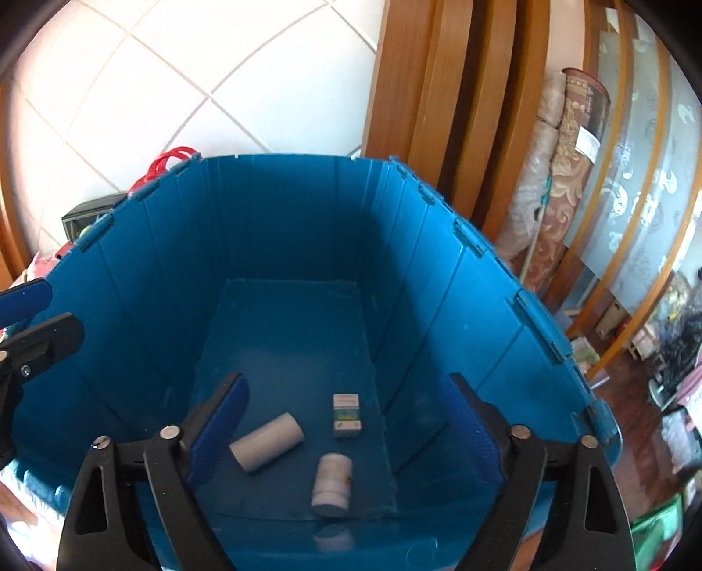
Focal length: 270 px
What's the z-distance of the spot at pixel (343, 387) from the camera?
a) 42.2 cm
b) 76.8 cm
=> a
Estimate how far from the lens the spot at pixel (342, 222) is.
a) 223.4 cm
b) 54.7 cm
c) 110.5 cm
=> b
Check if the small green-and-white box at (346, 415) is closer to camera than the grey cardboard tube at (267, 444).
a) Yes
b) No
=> b
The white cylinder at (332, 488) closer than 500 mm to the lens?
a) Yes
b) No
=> a
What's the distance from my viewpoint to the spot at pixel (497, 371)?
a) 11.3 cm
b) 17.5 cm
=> b
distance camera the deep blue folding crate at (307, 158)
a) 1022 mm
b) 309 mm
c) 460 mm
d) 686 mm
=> c
